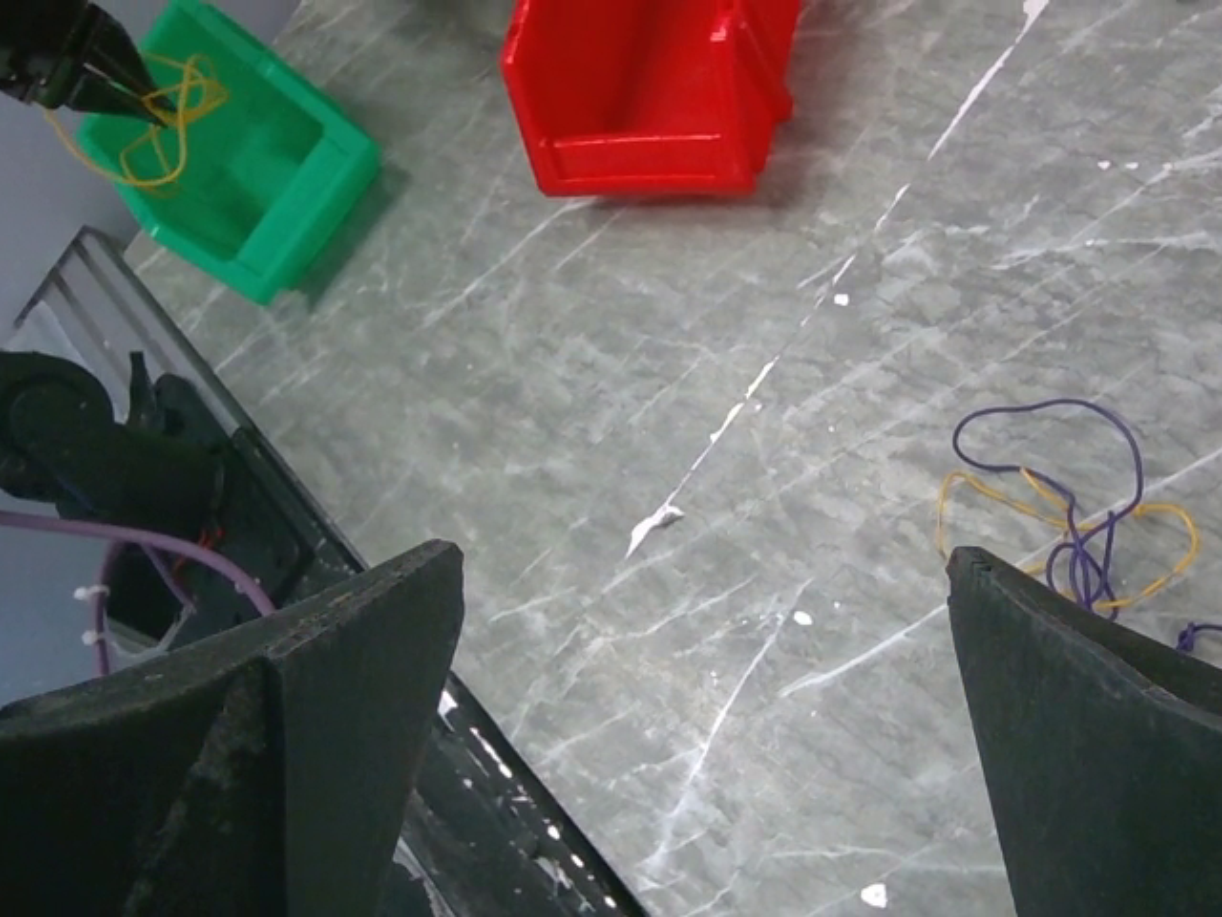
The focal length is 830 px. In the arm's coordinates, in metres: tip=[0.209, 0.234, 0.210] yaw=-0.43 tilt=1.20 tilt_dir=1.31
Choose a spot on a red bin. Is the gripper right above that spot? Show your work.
Red bin: pixel (642, 77)
Where the gripper would land: (923, 641)
Gap right in the picture ≈ -0.132 m
Gap up in the picture ≈ 0.307 m
Picture right, in the arm's axes = (cos(yaw), sin(yaw)) = (cos(-0.43), sin(-0.43)) = (0.909, -0.417)
Picture up, in the arm's axes = (-sin(yaw), cos(yaw)) = (0.417, 0.909)
Move = gap right × picture right + gap up × picture up = -0.132 × (0.909, -0.417) + 0.307 × (0.417, 0.909) = (0.008, 0.334) m
New position = tip + move = (0.209, 0.234) + (0.008, 0.334) = (0.217, 0.568) m
Distance to move = √(0.008² + 0.334²) = 0.334 m
Lined up (within 0.02 m)? 0.334 ≥ 0.02, so no
